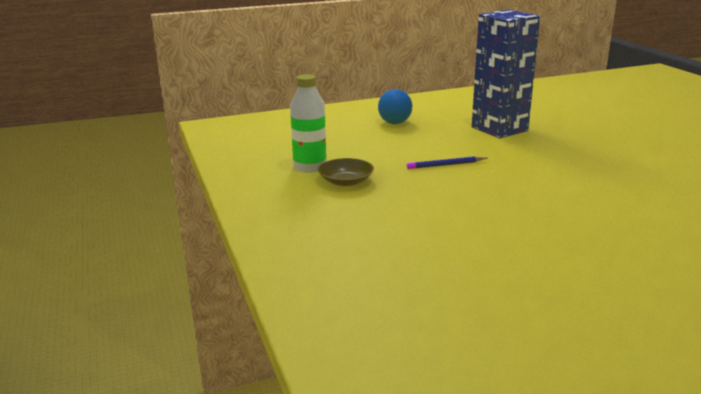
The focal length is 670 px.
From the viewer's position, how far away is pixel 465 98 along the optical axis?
1432 millimetres

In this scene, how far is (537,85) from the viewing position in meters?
1.517

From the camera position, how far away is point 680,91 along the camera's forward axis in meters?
1.456

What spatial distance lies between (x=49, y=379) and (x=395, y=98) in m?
1.361

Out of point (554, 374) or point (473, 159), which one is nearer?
point (554, 374)

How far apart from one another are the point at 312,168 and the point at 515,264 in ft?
1.290

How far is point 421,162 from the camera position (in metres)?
1.083

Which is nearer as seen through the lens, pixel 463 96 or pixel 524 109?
pixel 524 109

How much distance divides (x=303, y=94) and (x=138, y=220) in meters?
1.987

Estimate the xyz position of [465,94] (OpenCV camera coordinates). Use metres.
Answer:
(0.251, -0.225, 1.464)

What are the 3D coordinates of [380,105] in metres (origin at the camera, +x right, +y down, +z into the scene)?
(0.057, -0.172, 1.262)

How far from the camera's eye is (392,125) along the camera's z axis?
4.206ft

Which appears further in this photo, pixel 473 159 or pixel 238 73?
pixel 238 73

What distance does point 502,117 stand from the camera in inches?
46.88

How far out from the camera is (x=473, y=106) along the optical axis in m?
1.245

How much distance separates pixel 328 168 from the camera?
1062 mm

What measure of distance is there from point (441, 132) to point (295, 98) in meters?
0.326
